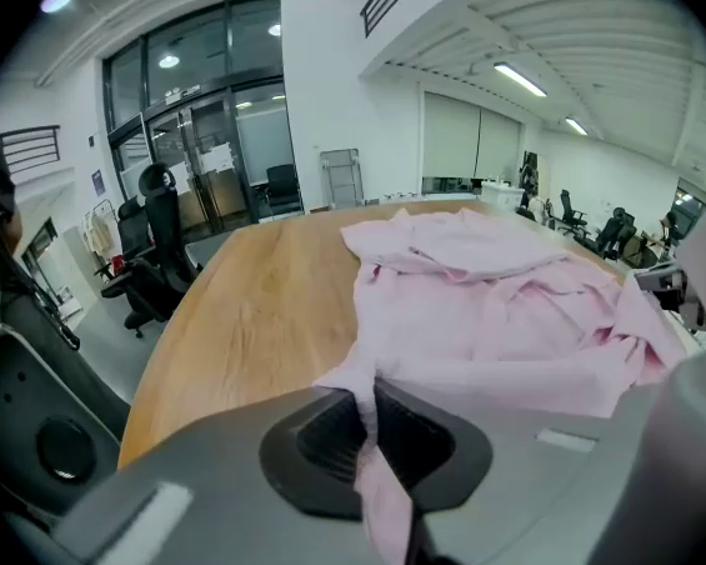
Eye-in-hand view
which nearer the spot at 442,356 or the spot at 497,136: spot at 442,356
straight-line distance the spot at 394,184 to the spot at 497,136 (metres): 3.3
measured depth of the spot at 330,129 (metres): 2.6
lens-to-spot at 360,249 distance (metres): 0.3
